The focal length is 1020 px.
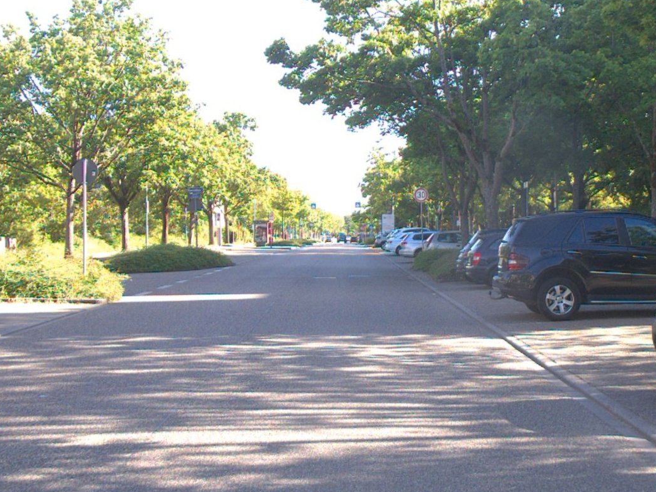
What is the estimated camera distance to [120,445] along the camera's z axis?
7373mm

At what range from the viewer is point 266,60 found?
31038 millimetres

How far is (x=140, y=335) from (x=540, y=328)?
597 cm

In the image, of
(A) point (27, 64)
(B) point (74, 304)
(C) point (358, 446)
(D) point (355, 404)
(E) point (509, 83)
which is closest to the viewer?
(C) point (358, 446)

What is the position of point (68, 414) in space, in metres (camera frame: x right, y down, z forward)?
(-2.18, 1.35, 8.71)

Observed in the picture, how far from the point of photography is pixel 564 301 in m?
17.0

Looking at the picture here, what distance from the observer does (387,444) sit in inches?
288

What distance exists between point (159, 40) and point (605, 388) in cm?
3986

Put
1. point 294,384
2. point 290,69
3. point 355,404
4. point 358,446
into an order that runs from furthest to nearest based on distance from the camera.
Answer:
1. point 290,69
2. point 294,384
3. point 355,404
4. point 358,446

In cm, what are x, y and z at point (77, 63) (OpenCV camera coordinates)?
(-998, -694, 4100)

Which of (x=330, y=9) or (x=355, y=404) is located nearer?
(x=355, y=404)

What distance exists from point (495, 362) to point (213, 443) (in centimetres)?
527

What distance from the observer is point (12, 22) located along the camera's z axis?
44728 millimetres

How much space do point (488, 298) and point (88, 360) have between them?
11.7m

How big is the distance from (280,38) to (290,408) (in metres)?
22.9

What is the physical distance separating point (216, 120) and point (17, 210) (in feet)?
104

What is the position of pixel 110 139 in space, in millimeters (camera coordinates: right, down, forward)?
(-10476, -4886, 49473)

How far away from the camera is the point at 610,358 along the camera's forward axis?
38.6 feet

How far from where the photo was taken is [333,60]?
3494cm

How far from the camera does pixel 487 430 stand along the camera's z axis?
790 centimetres

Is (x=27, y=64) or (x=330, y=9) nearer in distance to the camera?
(x=330, y=9)

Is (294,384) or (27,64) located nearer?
(294,384)

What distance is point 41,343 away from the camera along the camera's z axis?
14168mm
